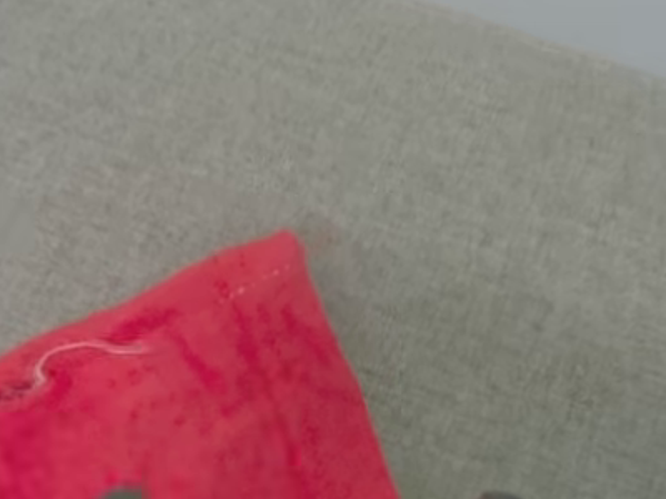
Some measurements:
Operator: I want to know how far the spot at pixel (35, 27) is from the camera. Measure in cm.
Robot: about 21.7 centimetres
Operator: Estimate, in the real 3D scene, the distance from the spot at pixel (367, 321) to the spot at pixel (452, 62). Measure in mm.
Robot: about 73 millimetres
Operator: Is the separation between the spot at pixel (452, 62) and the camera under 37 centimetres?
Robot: yes
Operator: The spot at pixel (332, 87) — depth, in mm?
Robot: about 215 millimetres
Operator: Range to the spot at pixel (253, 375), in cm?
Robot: about 18.0 centimetres
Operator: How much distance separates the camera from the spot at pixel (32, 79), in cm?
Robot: about 21.0 centimetres
